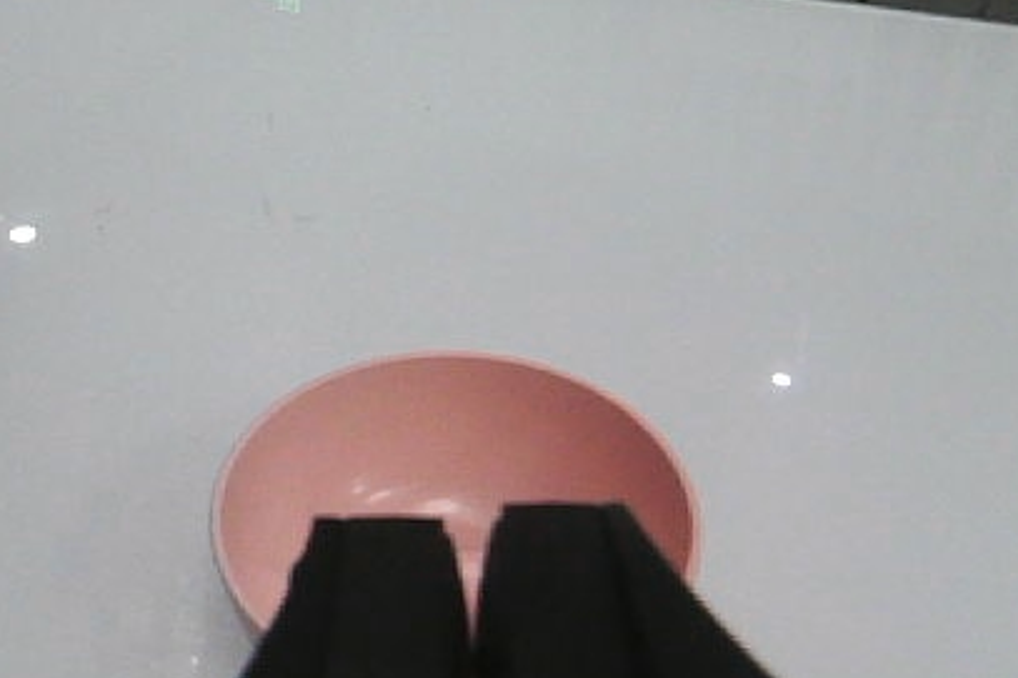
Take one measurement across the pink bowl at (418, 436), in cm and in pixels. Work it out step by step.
Physical size ~ 13.6 cm
Edge pixels: (216, 504), (671, 454)
Apparent size = sqrt((671 - 216)**2 + (504 - 454)**2) = 458 px
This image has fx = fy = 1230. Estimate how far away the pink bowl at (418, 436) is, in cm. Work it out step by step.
Distance from the camera = focal length * physical size / apparent size = 1230 * 13.6 / 458 = 36.5 cm
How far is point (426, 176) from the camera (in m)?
0.62
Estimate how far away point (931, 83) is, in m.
0.74
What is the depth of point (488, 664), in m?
0.10
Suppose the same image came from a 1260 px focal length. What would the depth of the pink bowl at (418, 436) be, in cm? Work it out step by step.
Distance from the camera = focal length * physical size / apparent size = 1260 * 13.6 / 458 = 37.4 cm
